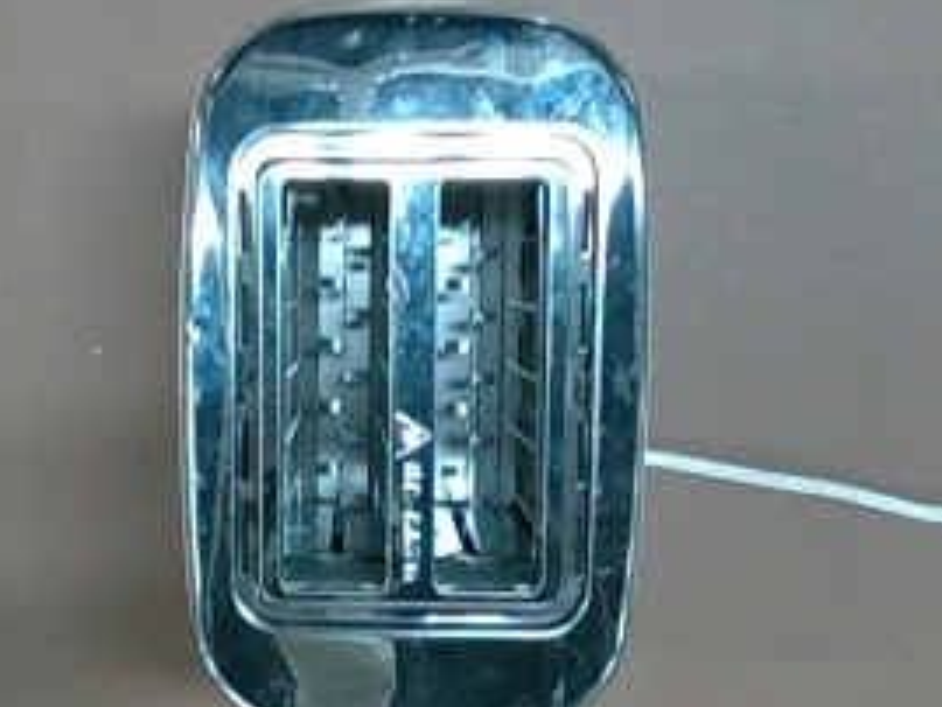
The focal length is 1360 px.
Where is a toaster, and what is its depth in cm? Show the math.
Location: (421, 383)
Endpoints: (183, 390), (642, 390)
Size in the image = 642 - 183 = 459 px
True size ≈ 15.3 cm
Distance = focal length · true size / size in the image = 1360 · 15.3 / 459 = 45.3 cm
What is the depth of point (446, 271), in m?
0.481
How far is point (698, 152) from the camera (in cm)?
61.5
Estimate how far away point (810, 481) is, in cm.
62.8
